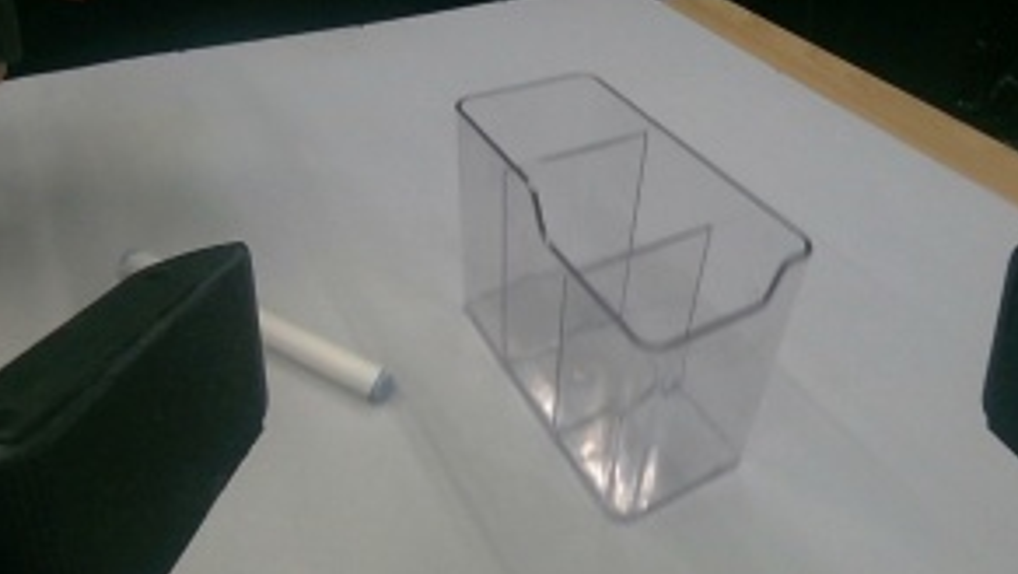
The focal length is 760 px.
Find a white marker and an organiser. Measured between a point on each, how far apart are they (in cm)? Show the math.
White marker: pixel (334, 362), depth ≈ 29.6 cm
Organiser: pixel (631, 264), depth ≈ 25.3 cm
Difference across the image ≈ 11.8 cm
Depth difference = 29.6 - 25.3 = 4.3 cm
Total distance = √(difference across the image² + depth difference²) = √(11.8² + 4.3²) = 12.6 cm
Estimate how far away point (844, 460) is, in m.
0.285
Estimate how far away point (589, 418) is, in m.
0.251
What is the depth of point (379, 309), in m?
0.337
